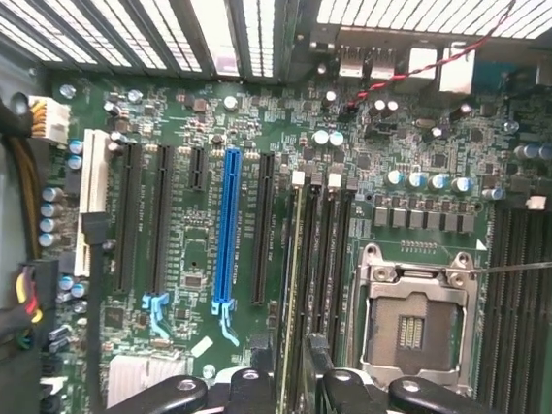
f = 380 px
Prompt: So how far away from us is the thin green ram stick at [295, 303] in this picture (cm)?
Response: ~23.0 cm

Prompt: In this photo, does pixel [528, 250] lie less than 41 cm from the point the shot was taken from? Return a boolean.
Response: true

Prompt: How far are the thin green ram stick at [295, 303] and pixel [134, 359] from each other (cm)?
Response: ~10.4 cm

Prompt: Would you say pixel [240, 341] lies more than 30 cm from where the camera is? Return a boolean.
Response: false

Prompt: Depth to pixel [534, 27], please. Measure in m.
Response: ~0.189 m

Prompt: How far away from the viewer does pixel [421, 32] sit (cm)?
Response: ~19.9 cm

